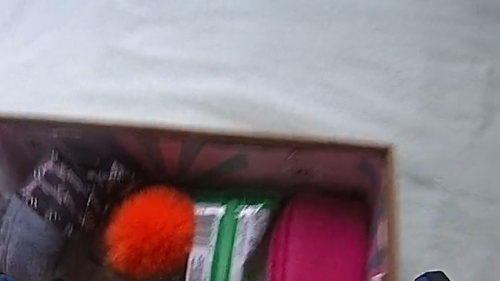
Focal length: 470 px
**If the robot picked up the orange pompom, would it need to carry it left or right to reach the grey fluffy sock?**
Left

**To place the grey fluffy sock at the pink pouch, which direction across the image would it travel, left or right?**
Right

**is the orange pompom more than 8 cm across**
Nope

